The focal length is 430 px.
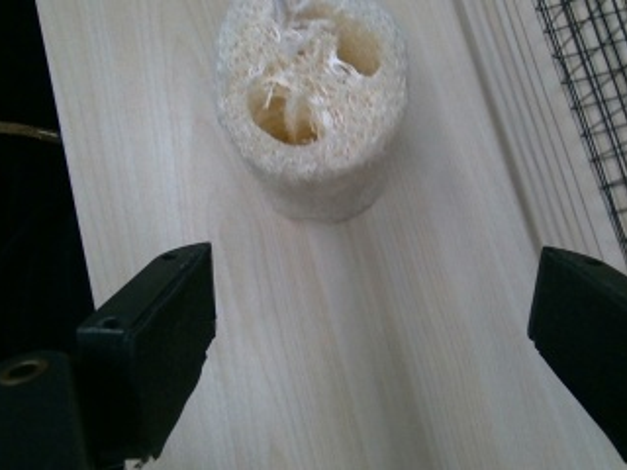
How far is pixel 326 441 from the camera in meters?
0.188

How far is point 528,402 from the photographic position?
18.3 cm

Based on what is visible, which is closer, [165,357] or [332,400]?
[165,357]

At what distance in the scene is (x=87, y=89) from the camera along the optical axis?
0.218m

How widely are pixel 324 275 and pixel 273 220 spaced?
0.116 feet

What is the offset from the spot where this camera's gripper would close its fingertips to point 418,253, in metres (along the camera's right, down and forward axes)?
(0.035, 0.000, 0.083)

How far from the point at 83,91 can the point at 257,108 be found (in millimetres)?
139

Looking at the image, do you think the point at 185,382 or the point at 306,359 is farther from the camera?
the point at 306,359

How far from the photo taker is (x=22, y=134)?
0.336m

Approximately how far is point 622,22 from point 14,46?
41.1 centimetres

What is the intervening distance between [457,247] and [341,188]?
77 millimetres

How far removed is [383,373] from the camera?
0.189 m

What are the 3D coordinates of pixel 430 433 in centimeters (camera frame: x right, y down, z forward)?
(5.2, 8.8, 18.5)

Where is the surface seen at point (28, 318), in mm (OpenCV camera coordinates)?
(-190, 56, 289)

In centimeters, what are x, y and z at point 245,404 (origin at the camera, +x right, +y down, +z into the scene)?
(-3.0, 7.7, 19.3)

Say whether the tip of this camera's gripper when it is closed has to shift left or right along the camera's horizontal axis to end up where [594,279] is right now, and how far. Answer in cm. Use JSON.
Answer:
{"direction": "right", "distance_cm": 4.0}

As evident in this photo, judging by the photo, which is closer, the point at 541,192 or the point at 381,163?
the point at 381,163

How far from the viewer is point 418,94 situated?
203 millimetres

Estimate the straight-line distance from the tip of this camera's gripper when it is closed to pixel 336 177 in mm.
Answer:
33

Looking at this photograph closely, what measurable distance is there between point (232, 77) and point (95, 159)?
12.1 centimetres

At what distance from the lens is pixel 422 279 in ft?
0.633

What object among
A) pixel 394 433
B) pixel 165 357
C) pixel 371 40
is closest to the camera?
pixel 165 357

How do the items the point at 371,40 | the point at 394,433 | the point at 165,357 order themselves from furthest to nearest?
the point at 394,433 → the point at 371,40 → the point at 165,357

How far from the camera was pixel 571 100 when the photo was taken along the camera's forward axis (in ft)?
0.645

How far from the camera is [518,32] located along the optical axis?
0.203 metres

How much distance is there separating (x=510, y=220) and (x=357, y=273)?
0.245ft

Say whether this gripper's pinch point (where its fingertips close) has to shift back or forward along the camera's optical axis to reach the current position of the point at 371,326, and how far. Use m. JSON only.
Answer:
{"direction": "forward", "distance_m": 0.080}
